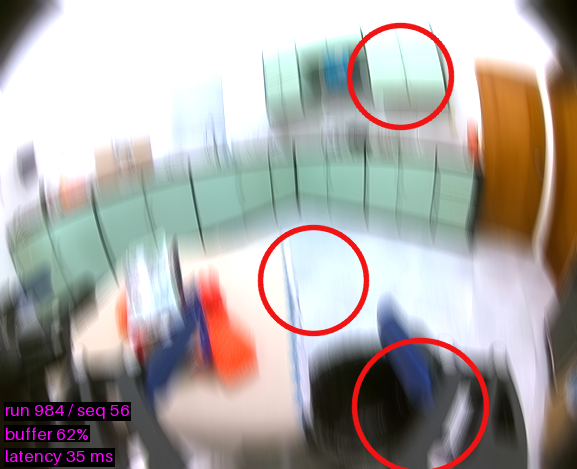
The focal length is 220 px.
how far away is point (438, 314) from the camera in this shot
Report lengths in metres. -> 0.96m
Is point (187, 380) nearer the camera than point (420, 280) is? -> yep
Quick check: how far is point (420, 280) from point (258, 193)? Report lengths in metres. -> 1.78m
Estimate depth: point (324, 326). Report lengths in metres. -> 1.02m
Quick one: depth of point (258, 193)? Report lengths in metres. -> 2.33m
